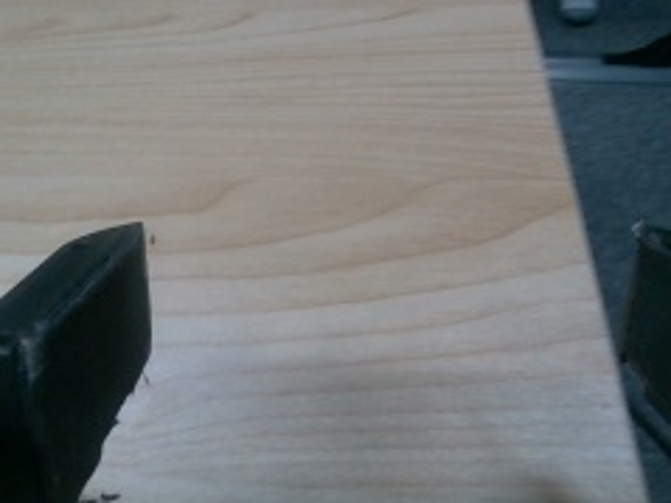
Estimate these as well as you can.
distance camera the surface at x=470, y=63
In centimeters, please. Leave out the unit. 21
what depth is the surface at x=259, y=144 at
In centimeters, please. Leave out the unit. 19
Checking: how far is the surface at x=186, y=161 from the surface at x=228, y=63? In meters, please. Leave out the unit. 0.05
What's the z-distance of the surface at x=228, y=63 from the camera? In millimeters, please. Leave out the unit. 222
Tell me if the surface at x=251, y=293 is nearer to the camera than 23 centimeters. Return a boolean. true
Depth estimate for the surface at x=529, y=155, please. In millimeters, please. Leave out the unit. 181
